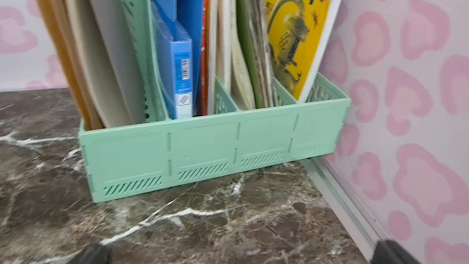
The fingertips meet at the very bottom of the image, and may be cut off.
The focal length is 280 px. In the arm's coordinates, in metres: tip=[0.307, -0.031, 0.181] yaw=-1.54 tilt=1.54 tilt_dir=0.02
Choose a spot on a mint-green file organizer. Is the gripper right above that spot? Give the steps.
Mint-green file organizer: at (213, 148)
Going straight down, the gripper lands: below the image
Offset right in the image ≈ -0.021 m
Offset up in the image ≈ 0.201 m
Image right, in the arm's axes = (cos(yaw), sin(yaw)) = (cos(-1.54), sin(-1.54)) = (0.031, -1.000)
Image up, in the arm's axes = (-sin(yaw), cos(yaw)) = (1.000, 0.031)
Move = offset right × image right + offset up × image up = -0.021 × (0.031, -1.000) + 0.201 × (1.000, 0.031) = (0.200, 0.027) m
Goal = tip + move = (0.307, -0.031) + (0.200, 0.027) = (0.507, -0.004) m
Length of the move = √(0.200² + 0.027²) = 0.202 m
Lined up (within 0.02 m)? 0.202 ≥ 0.02, so no
